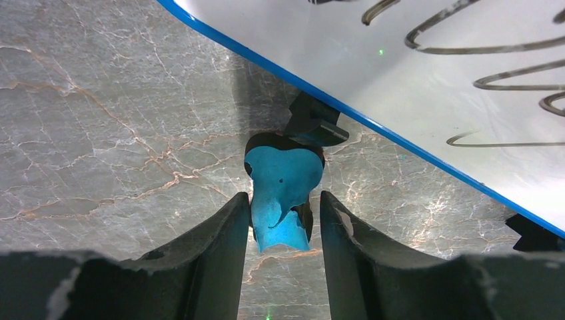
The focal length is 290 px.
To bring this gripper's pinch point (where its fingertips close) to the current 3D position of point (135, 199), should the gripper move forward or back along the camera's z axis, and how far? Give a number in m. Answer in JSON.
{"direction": "forward", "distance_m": 0.033}

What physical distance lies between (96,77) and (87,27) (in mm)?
23

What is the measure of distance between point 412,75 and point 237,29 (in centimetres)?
5.1

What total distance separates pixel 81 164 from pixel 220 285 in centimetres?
13.5

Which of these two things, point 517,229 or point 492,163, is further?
point 517,229

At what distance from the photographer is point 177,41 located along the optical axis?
4.66 inches

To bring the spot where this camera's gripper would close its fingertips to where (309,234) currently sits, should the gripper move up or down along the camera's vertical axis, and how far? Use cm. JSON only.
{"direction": "down", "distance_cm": 1.9}

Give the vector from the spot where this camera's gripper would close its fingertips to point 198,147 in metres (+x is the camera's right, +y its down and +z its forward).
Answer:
(-0.045, -0.026, 0.004)

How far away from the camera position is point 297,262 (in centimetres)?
21.8

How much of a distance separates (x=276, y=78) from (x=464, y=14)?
0.084 metres

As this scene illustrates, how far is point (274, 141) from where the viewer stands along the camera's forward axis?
135 millimetres

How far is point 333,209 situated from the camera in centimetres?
11.2

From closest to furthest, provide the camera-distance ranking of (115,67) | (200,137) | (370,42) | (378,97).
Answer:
1. (370,42)
2. (378,97)
3. (115,67)
4. (200,137)

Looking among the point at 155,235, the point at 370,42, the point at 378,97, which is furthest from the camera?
the point at 155,235

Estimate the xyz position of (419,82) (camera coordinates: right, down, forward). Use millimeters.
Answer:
(35, -21, 76)

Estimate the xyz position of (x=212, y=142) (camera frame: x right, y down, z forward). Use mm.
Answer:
(-39, -10, 150)

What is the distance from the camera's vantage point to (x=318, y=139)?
0.346 feet

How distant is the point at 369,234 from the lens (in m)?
0.090

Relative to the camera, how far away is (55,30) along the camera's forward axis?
0.118m

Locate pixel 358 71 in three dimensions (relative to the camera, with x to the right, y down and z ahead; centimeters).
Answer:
(2.0, -2.6, 8.2)

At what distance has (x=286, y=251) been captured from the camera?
0.210 m

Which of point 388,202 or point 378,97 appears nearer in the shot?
point 378,97

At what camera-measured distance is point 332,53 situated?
0.079 meters

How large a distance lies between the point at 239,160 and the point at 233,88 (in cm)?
4.2

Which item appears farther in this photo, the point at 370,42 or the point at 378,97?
the point at 378,97

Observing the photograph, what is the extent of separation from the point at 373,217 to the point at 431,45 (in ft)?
0.444

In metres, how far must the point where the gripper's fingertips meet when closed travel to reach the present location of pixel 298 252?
0.078
